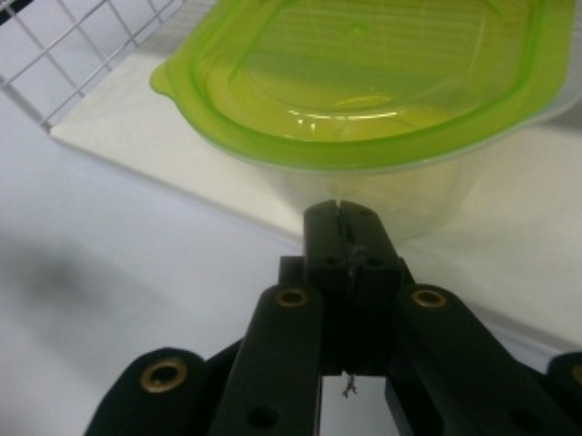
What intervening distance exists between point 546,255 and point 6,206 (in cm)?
25.9

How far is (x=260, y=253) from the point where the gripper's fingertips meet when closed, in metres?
0.06

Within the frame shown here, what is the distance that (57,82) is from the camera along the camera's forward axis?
0.28 metres

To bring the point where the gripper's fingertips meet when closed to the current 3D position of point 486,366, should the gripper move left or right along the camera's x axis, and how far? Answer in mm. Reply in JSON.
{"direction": "right", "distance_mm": 18}

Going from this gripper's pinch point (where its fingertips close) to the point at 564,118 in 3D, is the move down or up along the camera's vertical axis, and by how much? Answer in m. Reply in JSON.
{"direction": "up", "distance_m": 0.044}

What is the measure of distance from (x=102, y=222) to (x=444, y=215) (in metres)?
0.16

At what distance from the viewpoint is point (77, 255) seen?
188mm

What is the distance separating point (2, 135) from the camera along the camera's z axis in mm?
261

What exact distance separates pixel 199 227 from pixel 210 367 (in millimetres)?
123

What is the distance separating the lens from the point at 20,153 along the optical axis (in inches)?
9.66

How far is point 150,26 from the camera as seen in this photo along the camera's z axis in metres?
0.29

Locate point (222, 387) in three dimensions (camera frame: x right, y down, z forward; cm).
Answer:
(-1.1, 2.8, 6.4)

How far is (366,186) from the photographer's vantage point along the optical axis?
140 millimetres

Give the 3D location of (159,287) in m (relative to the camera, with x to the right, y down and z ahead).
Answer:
(-0.055, 0.029, 0.167)

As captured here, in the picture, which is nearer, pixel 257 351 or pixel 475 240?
pixel 257 351

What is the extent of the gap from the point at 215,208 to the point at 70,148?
0.11 meters

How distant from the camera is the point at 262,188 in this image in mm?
167

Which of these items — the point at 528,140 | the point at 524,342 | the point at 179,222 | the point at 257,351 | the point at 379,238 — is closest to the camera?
the point at 257,351

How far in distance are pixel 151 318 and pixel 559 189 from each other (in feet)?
0.52

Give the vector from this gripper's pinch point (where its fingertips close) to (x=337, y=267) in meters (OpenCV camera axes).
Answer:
(-0.002, 0.004, -0.034)

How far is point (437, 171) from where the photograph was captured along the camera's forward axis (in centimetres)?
14.0

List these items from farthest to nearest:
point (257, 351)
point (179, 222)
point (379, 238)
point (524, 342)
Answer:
point (179, 222)
point (524, 342)
point (379, 238)
point (257, 351)

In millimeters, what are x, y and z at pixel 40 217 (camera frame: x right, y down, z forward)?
(-131, 0, 209)

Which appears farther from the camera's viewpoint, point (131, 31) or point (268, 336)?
point (131, 31)

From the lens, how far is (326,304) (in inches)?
3.15

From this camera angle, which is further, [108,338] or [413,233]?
[108,338]

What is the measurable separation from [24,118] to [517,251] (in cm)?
29.9
